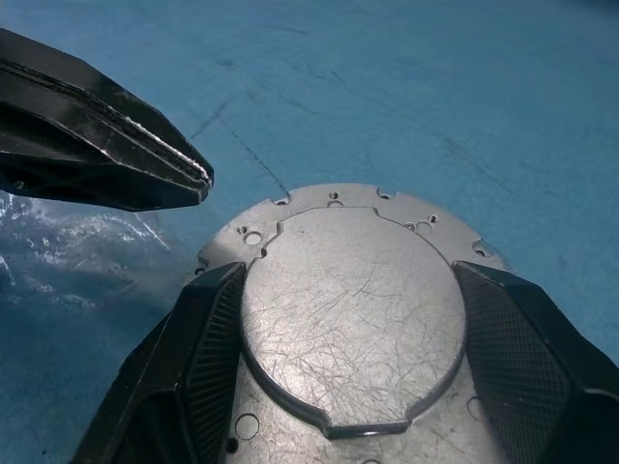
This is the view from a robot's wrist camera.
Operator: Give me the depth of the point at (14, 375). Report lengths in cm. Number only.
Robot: 11.9
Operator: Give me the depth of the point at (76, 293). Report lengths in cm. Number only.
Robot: 13.7
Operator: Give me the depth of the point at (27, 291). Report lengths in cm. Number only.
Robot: 13.8
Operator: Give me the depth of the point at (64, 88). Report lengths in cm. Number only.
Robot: 7.7
